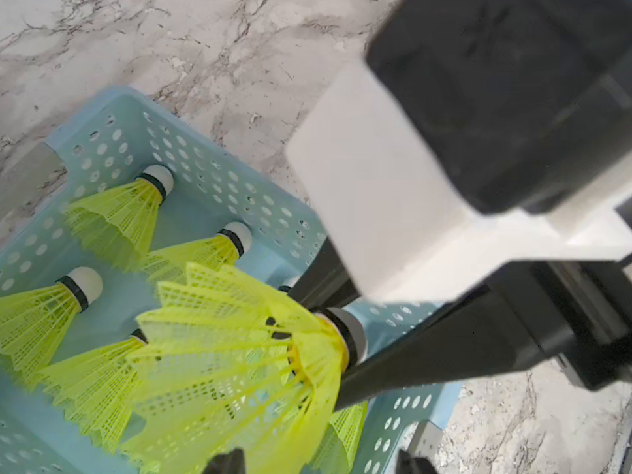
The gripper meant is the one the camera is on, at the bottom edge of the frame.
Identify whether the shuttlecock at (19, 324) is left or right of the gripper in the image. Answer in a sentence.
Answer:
For alignment with the shuttlecock at (19, 324), the direction of travel is left.
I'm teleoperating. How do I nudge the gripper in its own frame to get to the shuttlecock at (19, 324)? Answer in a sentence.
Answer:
The gripper should go 18.7 cm left, 9.1 cm down and 16.0 cm forward.
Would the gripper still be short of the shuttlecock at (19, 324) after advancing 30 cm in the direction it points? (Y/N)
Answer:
N
